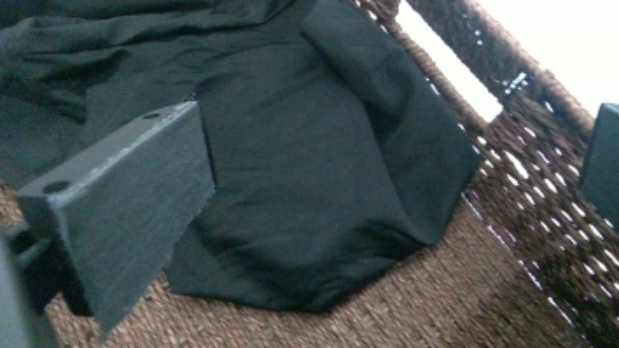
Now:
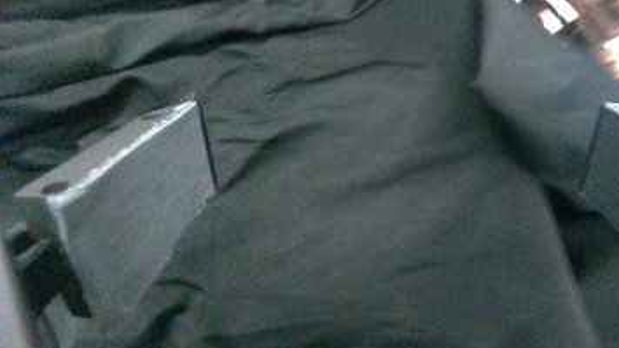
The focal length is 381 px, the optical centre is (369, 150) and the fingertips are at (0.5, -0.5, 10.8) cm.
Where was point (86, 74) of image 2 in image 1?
[95, 46]
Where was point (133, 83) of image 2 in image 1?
[124, 53]
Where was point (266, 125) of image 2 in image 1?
[202, 73]
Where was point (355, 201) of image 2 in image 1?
[256, 113]
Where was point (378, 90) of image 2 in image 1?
[271, 55]
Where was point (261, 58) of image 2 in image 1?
[204, 44]
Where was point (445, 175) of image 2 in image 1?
[304, 95]
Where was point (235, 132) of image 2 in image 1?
[184, 77]
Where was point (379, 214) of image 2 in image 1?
[267, 119]
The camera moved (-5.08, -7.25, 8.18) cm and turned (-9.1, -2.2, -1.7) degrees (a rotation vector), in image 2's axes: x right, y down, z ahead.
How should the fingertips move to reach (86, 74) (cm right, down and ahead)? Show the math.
Match in image 1: (95, 46)
Lens distortion: small
Corrected for the turn = (95, 46) rotated by (9.1, 2.2, 1.7) degrees = (105, -27)
Parallax in y = -27 − 74 = -101 px
Pixels from centre = -27 − 150 = -177 px
Depth = (focal length × move down − pixels from centre × move ahead) ÷ parallax = (381 × (-7.25) − (-177) × 8.18) ÷ (-101) = (-2762.25 − (-1447.86)) ÷ (-101) = -1314.39 ÷ (-101) = 13.0 cm
Right of the camera = (x − centre x) × depth ÷ focal length = (86 − 369) × 13.0 ÷ 381 = -9.7 cm
Down from the camera = (y − centre y) × depth ÷ focal length = (74 − 150) × 13.0 ÷ 381 = -2.6 cm
From the fingertips = (right, down, depth) − fingertips = (-9.7, -2.6, 13.0) − (0.5, -0.5, 10.8) = (-10.2, -2.1, 2.2) cm
Is that point where the fingertips would close? no
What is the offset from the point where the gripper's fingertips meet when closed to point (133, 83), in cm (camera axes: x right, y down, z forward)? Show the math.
Match in image 1: (124, 53)
Lens distortion: small
Corrected for the turn = (124, 53) rotated by (9.1, 2.2, 1.7) degrees = (135, -19)
Parallax in y = -19 − 83 = -102 px
Pixels from centre = -19 − 150 = -169 px
Depth = (focal length × move down − pixels from centre × move ahead) ÷ parallax = (381 × (-7.25) − (-169) × 8.18) ÷ (-102) = (-2762.25 − (-1382.42)) ÷ (-102) = -1379.83 ÷ (-102) = 13.5 cm
Right of the camera = (x − centre x) × depth ÷ focal length = (133 − 369) × 13.5 ÷ 381 = -8.4 cm
Down from the camera = (y − centre y) × depth ÷ focal length = (83 − 150) × 13.5 ÷ 381 = -2.4 cm
From the fingertips = (right, down, depth) − fingertips = (-8.4, -2.4, 13.5) − (0.5, -0.5, 10.8) = (-8.9, -1.9, 2.7) cm
Is that point where the fingertips would close? no
